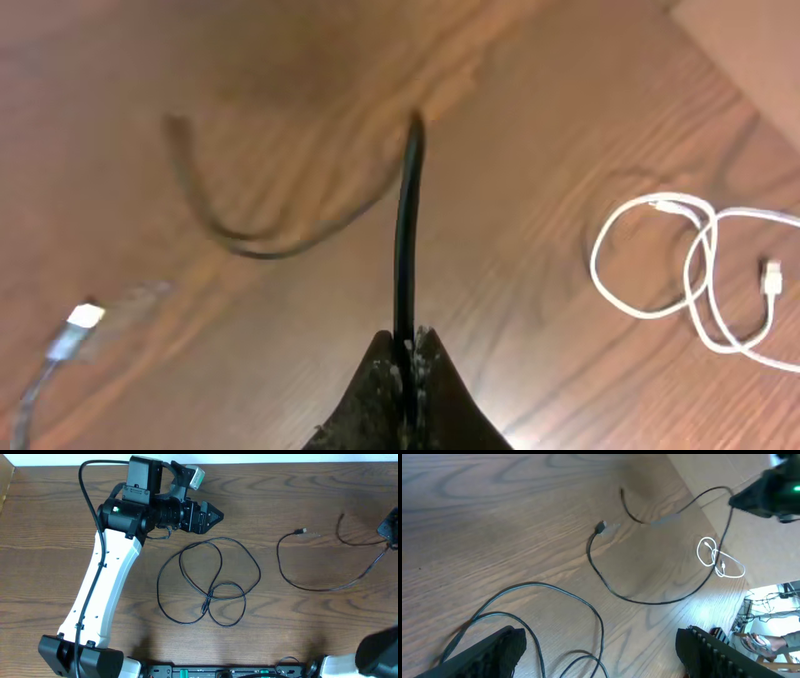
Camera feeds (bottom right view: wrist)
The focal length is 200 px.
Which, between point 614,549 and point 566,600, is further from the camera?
point 614,549

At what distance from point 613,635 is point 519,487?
380 millimetres

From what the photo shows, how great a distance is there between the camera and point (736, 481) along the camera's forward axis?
2.322 feet

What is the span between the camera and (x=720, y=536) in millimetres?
832

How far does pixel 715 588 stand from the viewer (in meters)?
0.707

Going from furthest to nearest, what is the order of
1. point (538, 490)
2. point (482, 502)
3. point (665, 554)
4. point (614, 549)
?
point (665, 554), point (614, 549), point (538, 490), point (482, 502)

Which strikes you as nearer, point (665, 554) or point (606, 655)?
point (606, 655)

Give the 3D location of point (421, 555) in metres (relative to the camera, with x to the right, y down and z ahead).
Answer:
(-0.281, -0.017, 0.309)

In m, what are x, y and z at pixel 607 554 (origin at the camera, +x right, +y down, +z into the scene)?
(0.013, -0.029, 0.502)

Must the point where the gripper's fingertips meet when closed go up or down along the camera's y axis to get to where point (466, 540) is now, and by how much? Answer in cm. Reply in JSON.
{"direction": "up", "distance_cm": 7.9}

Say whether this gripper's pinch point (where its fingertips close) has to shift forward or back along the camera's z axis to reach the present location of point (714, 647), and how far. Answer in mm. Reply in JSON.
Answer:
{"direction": "back", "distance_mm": 23}

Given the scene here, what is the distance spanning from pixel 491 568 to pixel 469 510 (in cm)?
11.8

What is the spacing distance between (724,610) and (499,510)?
73.9 cm

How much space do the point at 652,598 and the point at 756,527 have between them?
52.5 centimetres

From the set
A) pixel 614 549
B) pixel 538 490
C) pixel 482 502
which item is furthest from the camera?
pixel 614 549

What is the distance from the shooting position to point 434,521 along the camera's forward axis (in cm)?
33.2

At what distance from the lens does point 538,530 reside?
0.425m

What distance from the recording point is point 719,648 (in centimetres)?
7.0

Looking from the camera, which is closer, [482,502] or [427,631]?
[427,631]

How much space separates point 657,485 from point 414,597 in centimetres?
71.6

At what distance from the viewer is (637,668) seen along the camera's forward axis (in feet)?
1.462

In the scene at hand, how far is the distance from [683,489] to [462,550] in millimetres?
784

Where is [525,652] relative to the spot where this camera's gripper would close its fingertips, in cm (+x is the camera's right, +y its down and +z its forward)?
(-13.0, 11.4, 24.7)

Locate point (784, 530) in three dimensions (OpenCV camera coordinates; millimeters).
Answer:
(620, -122, 680)

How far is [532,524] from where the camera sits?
0.422 meters

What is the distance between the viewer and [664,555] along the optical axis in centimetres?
61.3

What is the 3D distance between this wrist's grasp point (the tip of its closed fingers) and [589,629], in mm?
335
